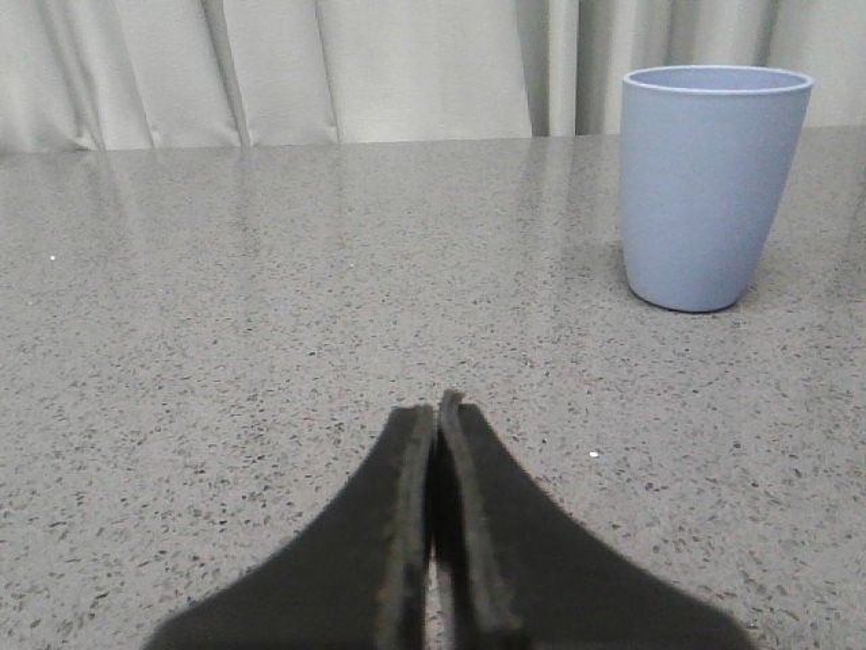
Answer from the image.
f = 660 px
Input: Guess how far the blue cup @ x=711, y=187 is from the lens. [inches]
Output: Roughly 11.1 inches
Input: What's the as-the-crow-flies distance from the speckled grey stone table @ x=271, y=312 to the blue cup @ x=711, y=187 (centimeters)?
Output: Roughly 21.2 centimeters
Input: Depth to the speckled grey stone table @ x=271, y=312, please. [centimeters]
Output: Roughly 33.4 centimeters
